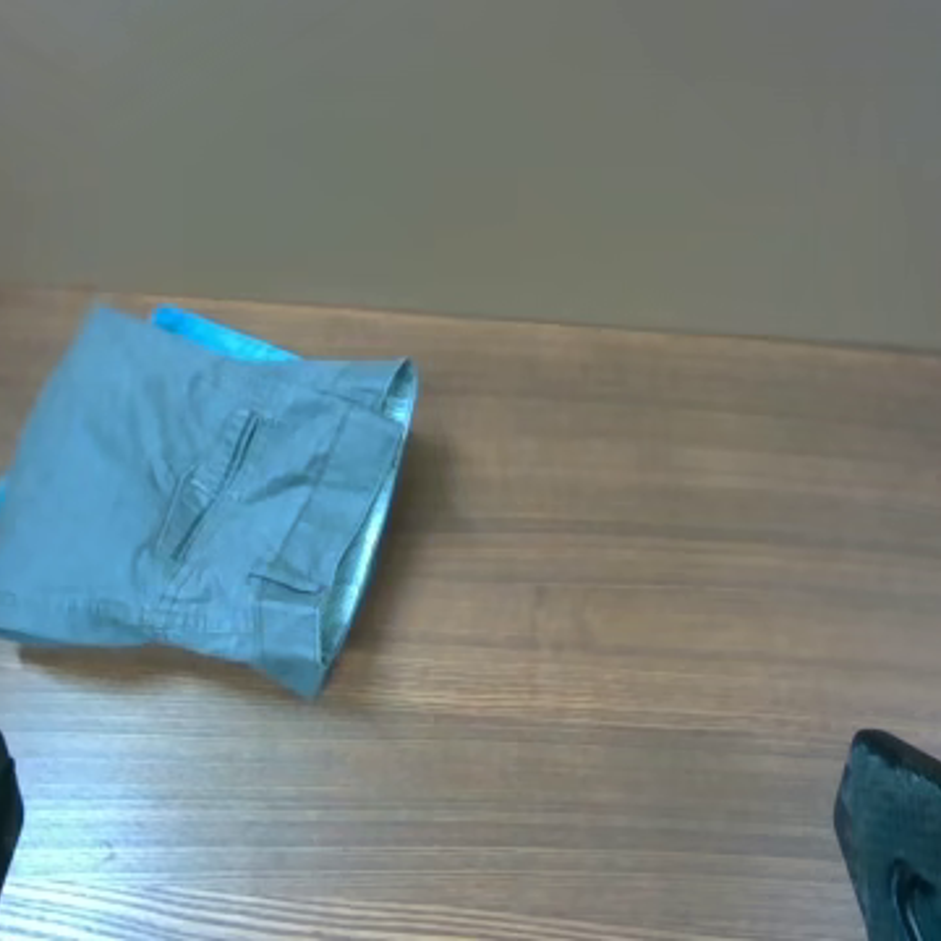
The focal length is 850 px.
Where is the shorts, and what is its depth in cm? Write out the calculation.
Pixel: (186, 511)
Endpoints: (15, 460), (381, 536)
Size in the image = sqrt((381 - 15)^2 + (536 - 460)^2) = 374 px
Actual size: about 24.8 cm
Depth = focal length * actual size / size in the image = 850 * 24.8 / 374 = 56.4 cm
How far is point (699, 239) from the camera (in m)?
0.707
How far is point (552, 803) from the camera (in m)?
0.534
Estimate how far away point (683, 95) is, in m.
0.604
